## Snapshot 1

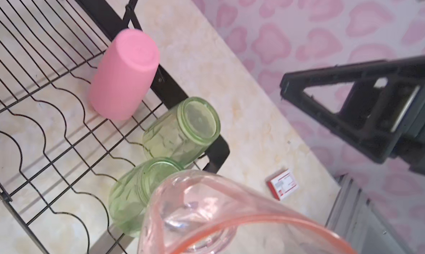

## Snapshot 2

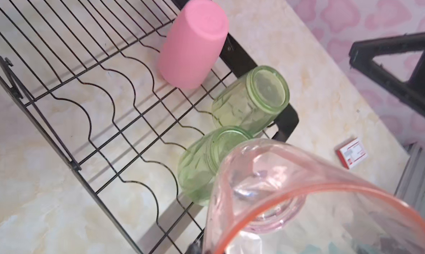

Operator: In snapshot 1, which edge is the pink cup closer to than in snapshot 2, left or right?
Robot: left
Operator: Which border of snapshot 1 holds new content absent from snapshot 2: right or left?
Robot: right
